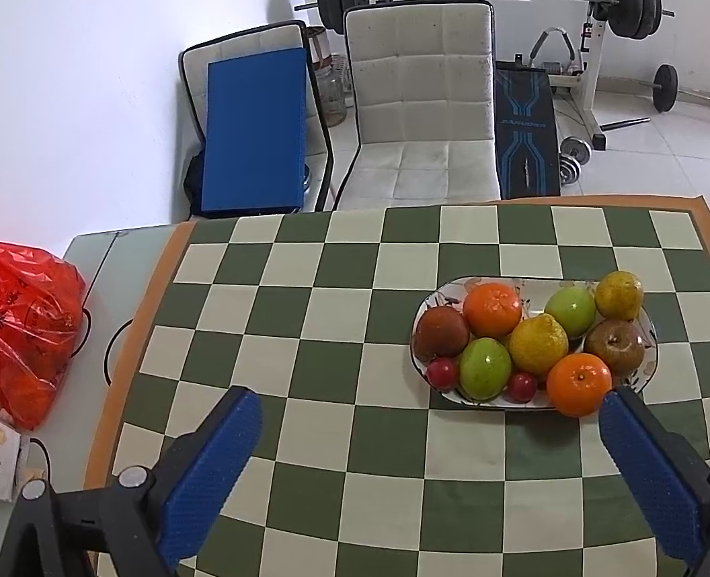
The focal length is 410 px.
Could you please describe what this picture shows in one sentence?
A plate of assorted fruit sits on a green and white checkered tablecloth between two blue-padded gripper fingers, with chairs and weights in the background.
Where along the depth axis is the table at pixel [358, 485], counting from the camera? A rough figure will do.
39 cm
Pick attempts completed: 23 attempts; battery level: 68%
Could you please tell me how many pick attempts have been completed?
23 attempts
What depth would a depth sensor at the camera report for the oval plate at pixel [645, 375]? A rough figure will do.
35 cm
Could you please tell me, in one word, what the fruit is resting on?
Plate
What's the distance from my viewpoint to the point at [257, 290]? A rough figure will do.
55 cm
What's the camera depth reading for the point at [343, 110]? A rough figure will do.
208 cm
